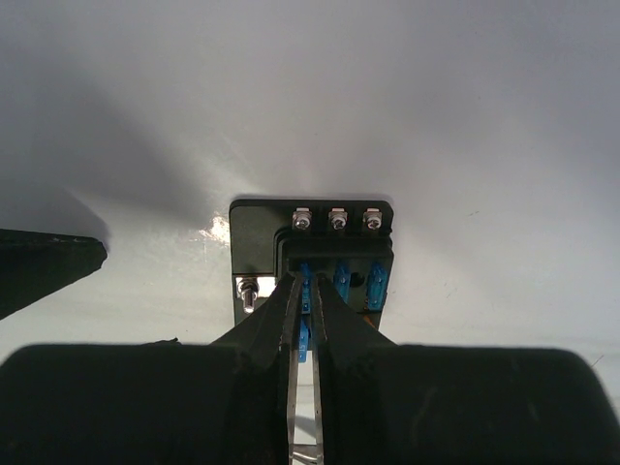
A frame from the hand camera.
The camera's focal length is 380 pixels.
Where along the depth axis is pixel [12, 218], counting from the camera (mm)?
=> 149 millimetres
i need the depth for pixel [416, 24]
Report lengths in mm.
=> 125 millimetres
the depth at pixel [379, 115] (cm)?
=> 14.0 centimetres
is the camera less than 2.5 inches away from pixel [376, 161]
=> Nope
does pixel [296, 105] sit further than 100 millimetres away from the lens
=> Yep
